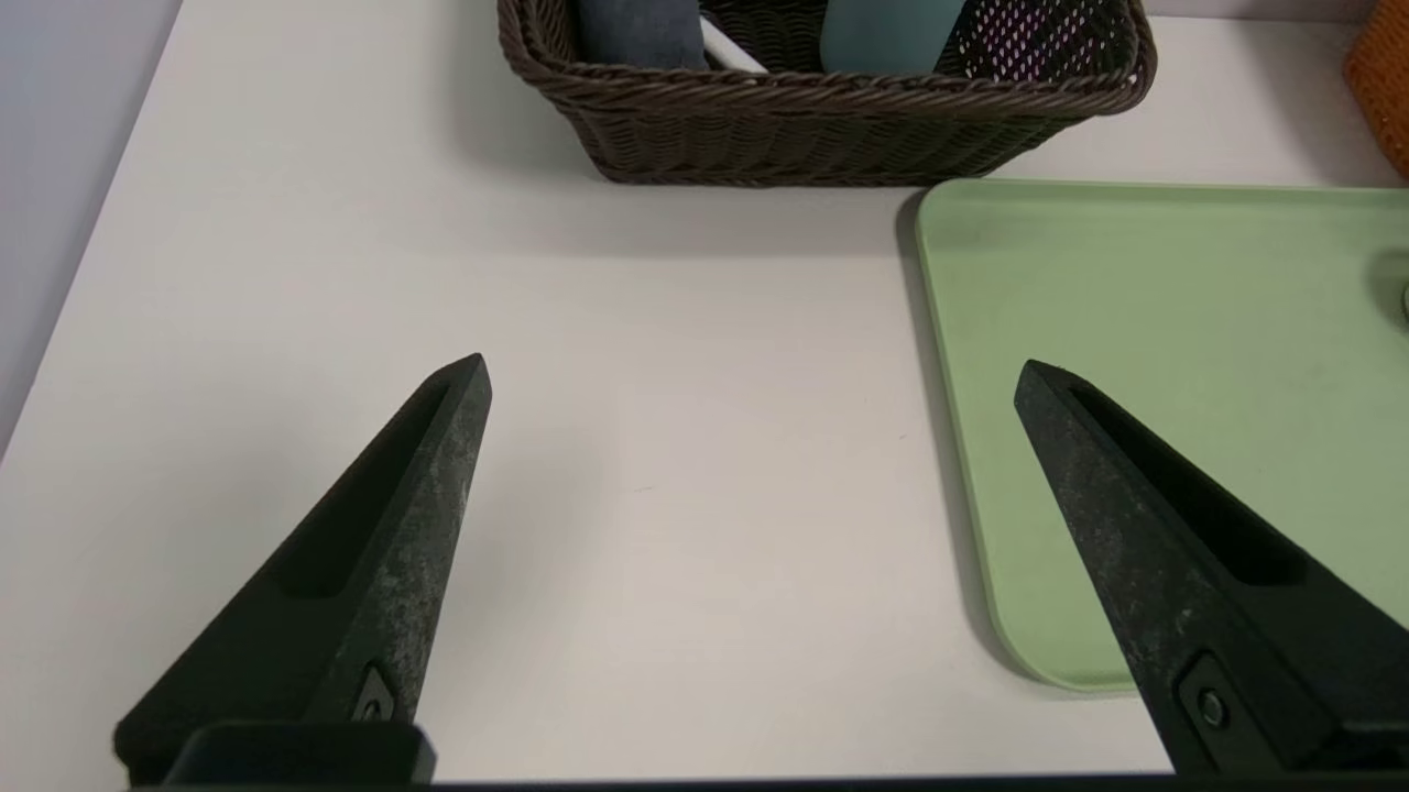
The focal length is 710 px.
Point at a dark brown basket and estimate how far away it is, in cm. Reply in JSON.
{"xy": [1039, 45], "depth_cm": 38.5}
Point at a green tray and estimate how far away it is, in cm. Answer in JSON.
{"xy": [1205, 295], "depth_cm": 38.9}
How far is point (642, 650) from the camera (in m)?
0.291
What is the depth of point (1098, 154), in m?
0.433
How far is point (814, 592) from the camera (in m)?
0.306
